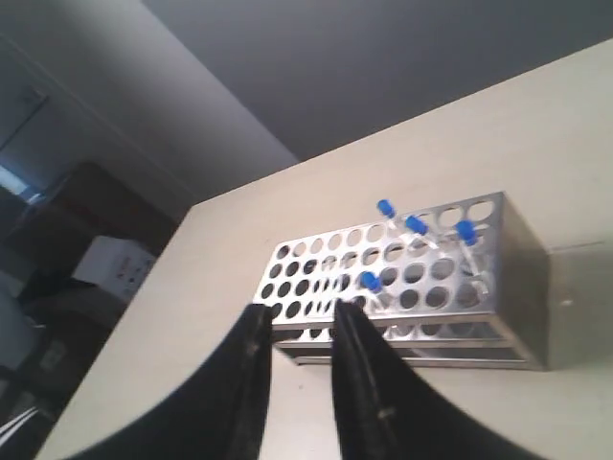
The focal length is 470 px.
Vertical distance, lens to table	34.1cm
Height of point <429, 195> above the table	0.0cm
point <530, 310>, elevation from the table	3.0cm
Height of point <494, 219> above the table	8.6cm
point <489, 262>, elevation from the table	8.3cm
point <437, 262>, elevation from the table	8.3cm
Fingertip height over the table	26.7cm
